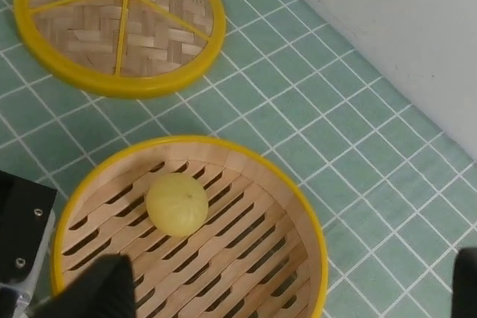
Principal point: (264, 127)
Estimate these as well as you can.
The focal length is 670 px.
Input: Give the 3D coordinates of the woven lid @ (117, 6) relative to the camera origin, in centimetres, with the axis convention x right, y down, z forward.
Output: (-15.7, -12.9, 71.9)
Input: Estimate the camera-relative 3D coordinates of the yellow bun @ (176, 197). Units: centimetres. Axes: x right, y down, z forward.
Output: (-7.5, 6.0, 57.2)
